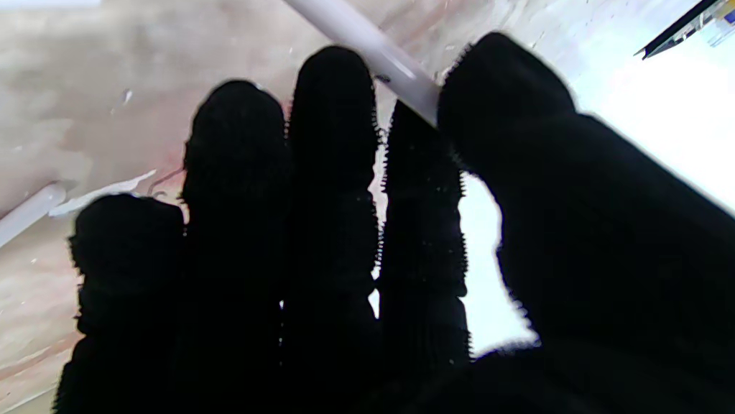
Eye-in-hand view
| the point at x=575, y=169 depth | 2.5 inches |
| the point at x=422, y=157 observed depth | 4.2 inches |
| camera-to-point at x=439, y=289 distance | 4.4 inches |
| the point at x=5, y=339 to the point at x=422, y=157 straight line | 11.5 inches |
